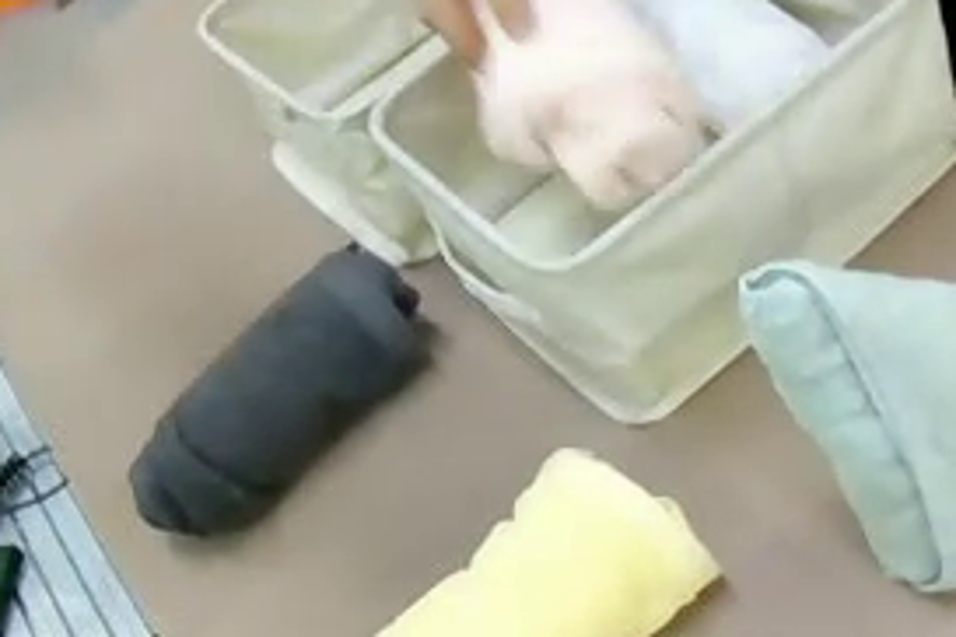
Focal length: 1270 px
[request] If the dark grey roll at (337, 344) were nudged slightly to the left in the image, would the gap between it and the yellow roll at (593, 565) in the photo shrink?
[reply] No
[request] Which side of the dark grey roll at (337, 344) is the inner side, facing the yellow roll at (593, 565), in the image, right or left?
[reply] Right
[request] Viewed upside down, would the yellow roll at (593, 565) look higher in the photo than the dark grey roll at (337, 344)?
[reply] Yes
